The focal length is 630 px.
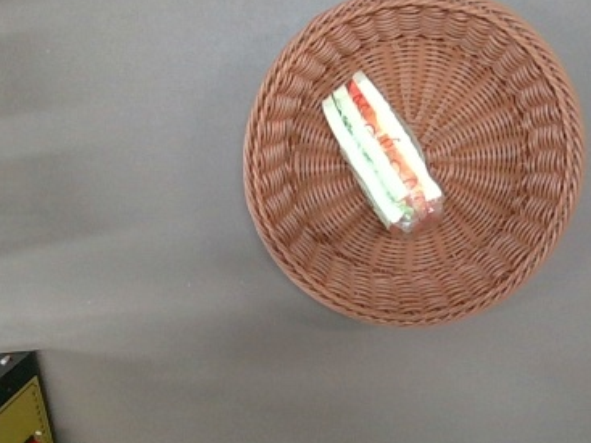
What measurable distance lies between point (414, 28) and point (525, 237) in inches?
8.39

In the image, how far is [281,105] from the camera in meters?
0.55

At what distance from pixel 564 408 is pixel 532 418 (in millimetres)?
35

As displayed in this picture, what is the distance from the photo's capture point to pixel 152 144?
0.61m

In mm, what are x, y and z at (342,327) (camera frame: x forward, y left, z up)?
(626, -48, -108)

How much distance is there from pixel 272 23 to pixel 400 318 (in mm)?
294

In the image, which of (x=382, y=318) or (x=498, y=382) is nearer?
(x=382, y=318)

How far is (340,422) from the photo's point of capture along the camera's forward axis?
64.5cm

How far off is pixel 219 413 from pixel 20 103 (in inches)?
14.30

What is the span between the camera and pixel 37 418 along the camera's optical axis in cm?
63.5

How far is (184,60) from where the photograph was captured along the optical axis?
1.938ft

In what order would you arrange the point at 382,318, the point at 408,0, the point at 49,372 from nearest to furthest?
the point at 408,0, the point at 382,318, the point at 49,372

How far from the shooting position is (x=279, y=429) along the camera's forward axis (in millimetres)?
651

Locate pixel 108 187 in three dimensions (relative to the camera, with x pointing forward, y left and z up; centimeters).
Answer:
(61.7, 18.0, 3.2)

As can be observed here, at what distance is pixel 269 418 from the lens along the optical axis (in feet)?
2.13

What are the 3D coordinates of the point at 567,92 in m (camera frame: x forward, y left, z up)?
(0.519, -0.229, 0.108)

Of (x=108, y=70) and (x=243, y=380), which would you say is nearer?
(x=108, y=70)

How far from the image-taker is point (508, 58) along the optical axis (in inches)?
21.31

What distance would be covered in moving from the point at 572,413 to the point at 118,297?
0.48 m

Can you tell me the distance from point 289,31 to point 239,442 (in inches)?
16.48

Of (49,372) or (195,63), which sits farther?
(49,372)

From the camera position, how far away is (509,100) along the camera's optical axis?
1.850 ft

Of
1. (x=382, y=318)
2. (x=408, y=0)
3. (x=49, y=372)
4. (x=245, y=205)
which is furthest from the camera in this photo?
(x=49, y=372)
